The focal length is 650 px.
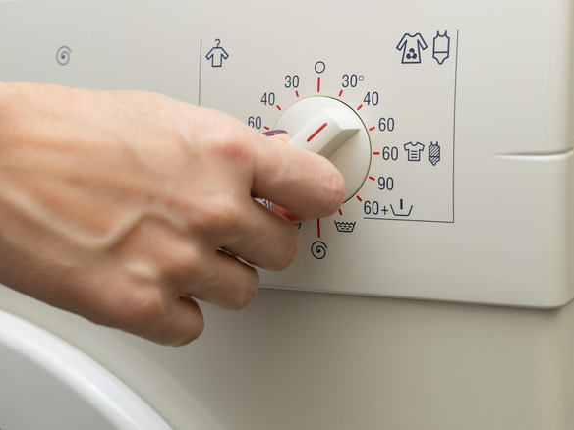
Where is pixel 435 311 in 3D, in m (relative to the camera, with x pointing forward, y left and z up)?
(0.33, -0.07, -0.05)

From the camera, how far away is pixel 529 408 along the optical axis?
0.32 meters

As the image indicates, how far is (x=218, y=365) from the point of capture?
0.37 meters

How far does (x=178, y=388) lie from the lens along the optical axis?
1.25ft

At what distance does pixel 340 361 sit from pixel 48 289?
16 cm

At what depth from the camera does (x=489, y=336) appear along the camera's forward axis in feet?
1.05

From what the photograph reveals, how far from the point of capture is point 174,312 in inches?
11.7

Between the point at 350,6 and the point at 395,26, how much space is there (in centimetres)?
3

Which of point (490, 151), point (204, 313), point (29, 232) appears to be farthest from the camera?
point (204, 313)

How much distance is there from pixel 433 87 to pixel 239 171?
104 mm

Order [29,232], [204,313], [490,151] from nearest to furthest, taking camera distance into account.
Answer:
1. [29,232]
2. [490,151]
3. [204,313]

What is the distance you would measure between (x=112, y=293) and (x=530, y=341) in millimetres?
196

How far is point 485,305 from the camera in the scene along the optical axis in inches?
12.6

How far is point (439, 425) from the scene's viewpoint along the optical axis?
0.33m

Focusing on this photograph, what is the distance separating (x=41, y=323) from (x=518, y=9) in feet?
1.08

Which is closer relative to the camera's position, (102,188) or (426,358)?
(102,188)

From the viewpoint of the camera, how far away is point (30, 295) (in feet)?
0.89

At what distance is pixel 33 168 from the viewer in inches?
10.1

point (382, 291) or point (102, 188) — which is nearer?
point (102, 188)

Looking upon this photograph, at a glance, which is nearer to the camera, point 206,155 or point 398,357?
point 206,155

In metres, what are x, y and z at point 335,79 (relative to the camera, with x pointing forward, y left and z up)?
(0.33, -0.02, 0.07)

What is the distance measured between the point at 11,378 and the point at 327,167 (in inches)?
8.9

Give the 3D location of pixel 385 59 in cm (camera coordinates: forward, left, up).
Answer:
(32, -5, 8)
